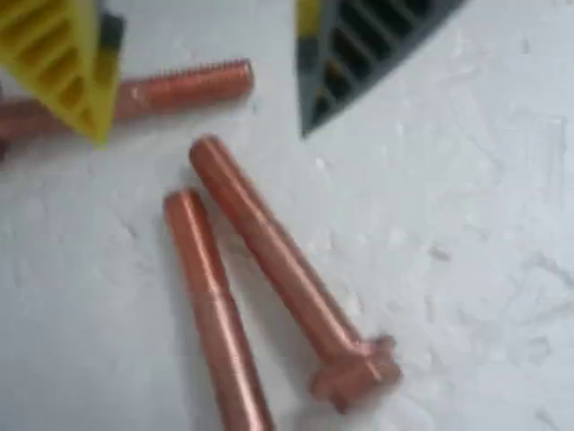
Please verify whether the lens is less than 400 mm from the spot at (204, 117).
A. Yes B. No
A
